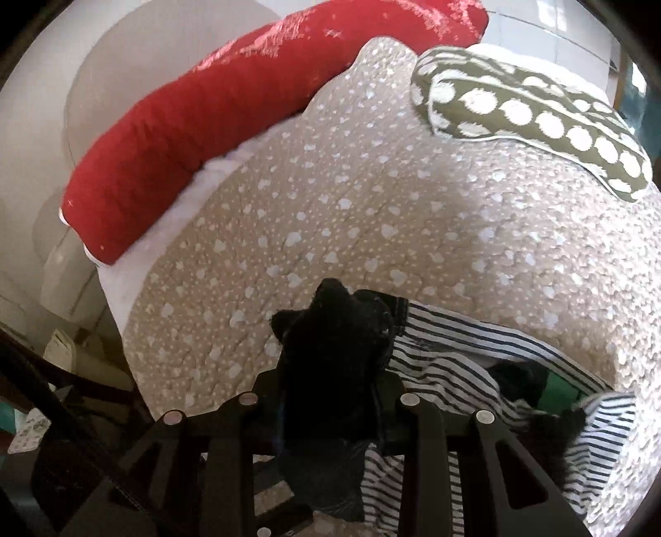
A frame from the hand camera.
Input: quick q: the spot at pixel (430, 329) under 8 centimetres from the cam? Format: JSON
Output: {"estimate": false}
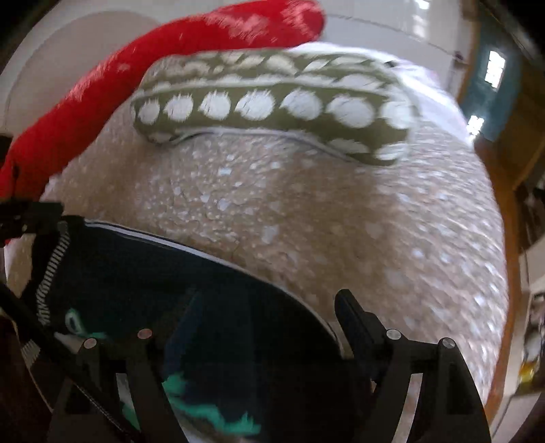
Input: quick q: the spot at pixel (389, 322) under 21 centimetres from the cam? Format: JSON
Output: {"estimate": true}
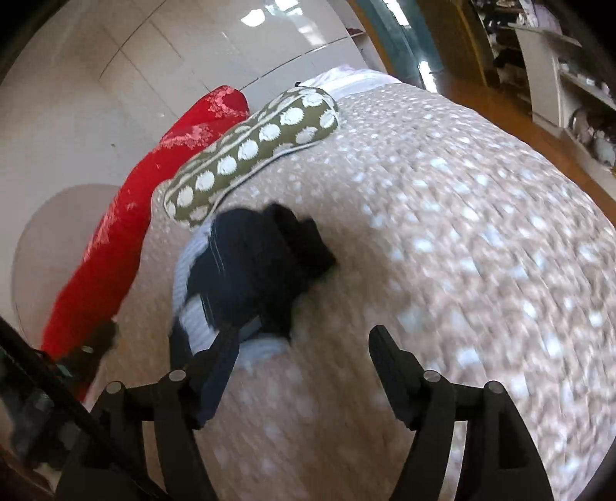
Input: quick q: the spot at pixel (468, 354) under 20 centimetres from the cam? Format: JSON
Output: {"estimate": true}
